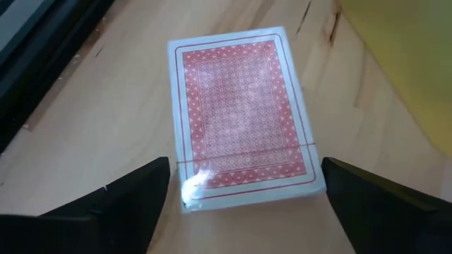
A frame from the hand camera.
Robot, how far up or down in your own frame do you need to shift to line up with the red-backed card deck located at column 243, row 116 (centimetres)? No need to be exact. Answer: Up: 2 centimeters
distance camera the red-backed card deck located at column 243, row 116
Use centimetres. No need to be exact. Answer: 11 centimeters
